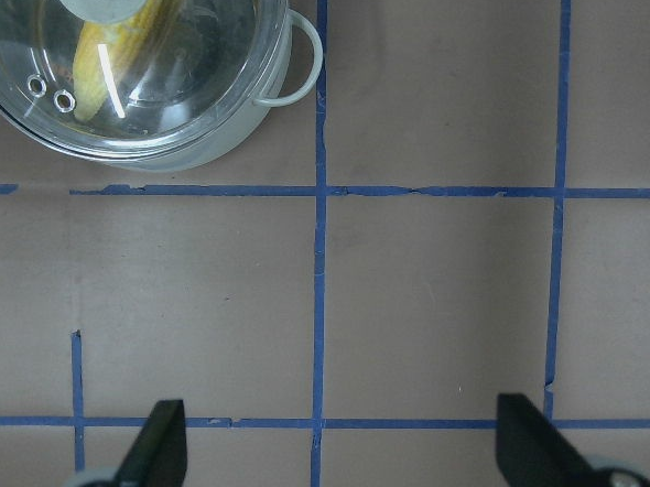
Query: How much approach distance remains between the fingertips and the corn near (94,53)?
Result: Approx. 27.0 cm
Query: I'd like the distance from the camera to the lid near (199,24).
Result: Approx. 45.9 cm
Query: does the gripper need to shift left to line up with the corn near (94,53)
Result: Yes
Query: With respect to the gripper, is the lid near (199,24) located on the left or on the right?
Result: Left
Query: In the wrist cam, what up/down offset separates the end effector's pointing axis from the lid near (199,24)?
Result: 20.1 cm up
